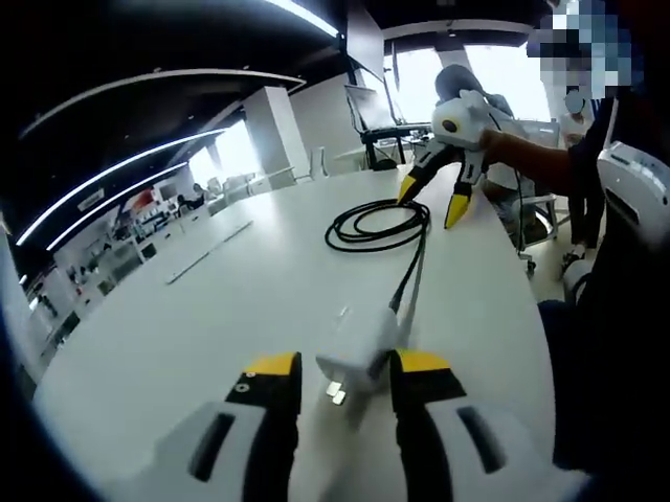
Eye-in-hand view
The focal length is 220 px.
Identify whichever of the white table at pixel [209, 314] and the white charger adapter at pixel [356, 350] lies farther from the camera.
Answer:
The white table
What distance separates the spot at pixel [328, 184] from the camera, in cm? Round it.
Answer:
78 cm
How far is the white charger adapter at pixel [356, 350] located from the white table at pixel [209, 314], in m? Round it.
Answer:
0.23 m
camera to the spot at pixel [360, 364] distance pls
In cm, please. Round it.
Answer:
9 cm
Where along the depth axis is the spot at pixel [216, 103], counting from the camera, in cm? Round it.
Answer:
329 cm
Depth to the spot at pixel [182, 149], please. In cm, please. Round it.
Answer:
488 cm
